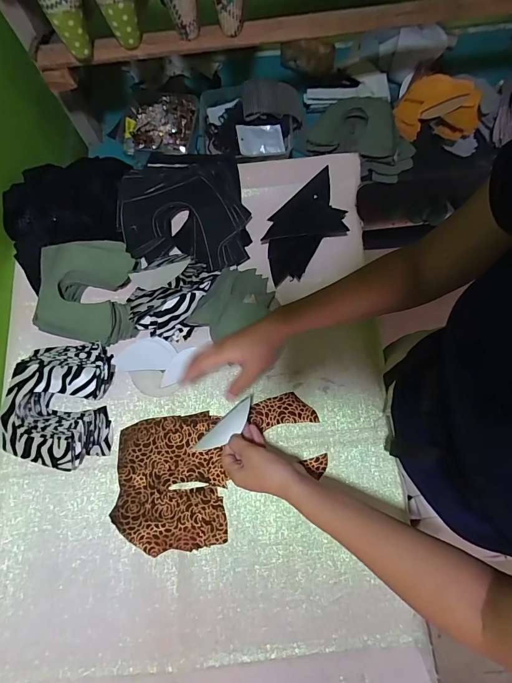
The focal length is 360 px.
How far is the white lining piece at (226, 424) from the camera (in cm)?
48.9
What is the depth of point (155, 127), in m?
0.776
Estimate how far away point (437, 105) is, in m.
0.766
